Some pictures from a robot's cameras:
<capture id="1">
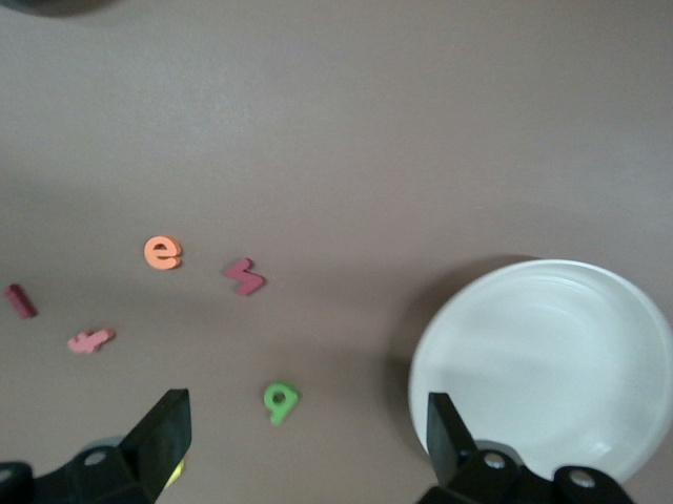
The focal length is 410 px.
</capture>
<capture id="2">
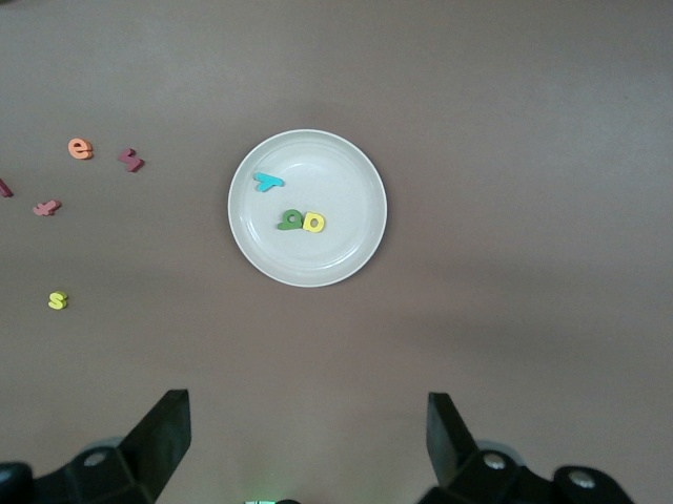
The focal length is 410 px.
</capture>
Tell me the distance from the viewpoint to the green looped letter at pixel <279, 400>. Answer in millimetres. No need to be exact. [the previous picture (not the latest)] Estimated at 334 mm.
